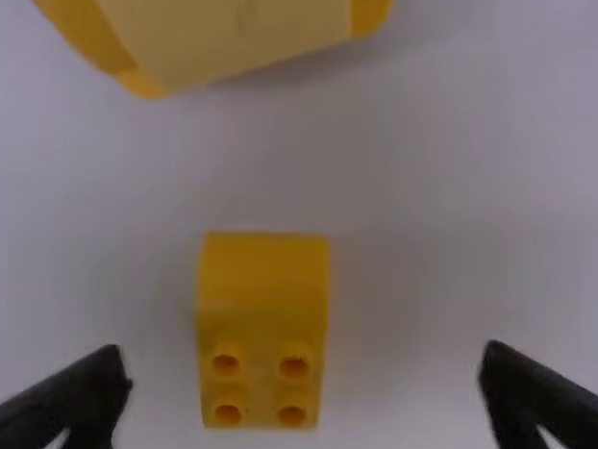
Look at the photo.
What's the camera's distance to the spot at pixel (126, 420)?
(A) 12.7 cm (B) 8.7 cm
(A)
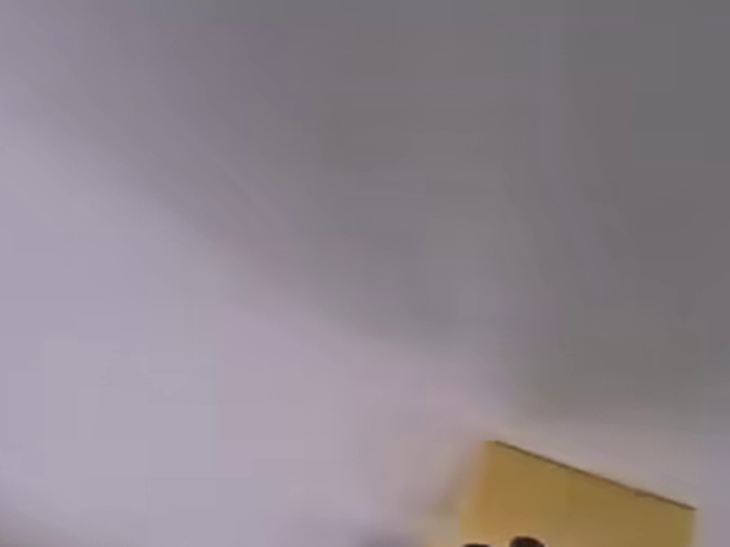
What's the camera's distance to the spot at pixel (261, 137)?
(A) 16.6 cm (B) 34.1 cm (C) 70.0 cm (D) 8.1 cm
(D)
